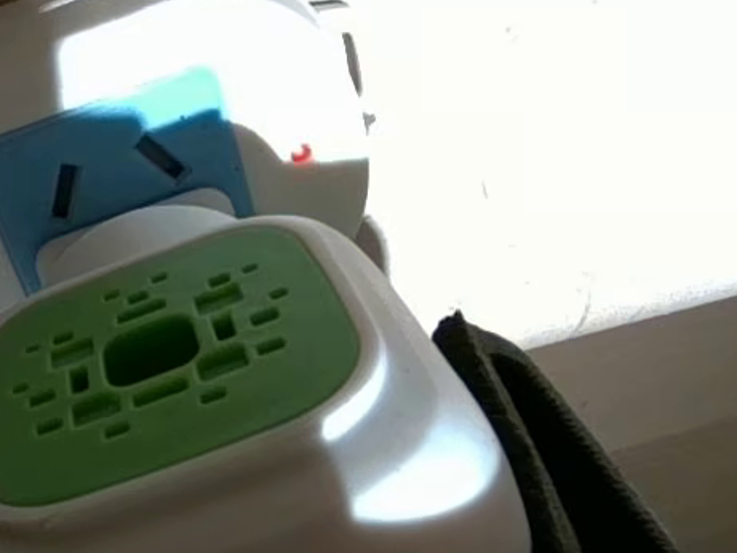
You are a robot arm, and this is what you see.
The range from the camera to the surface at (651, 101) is 19.0 centimeters.
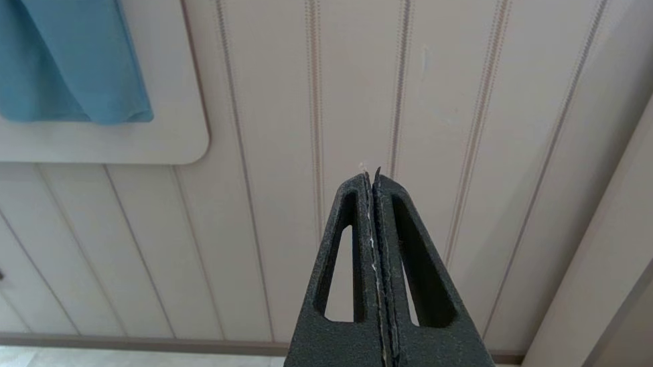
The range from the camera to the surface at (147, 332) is 99.9 centimeters.
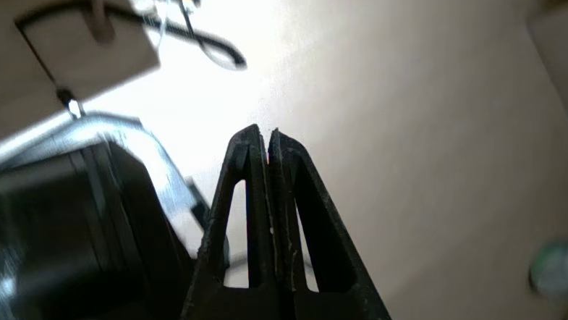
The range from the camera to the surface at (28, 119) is 85.7 centimeters.
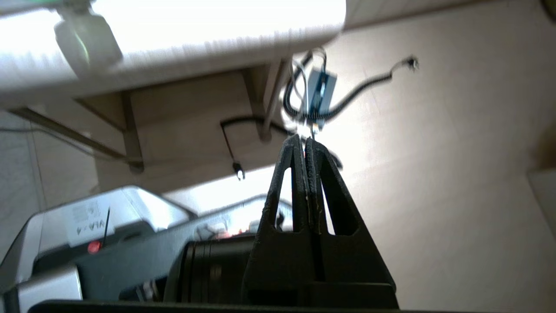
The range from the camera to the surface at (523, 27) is 126.1 centimeters.
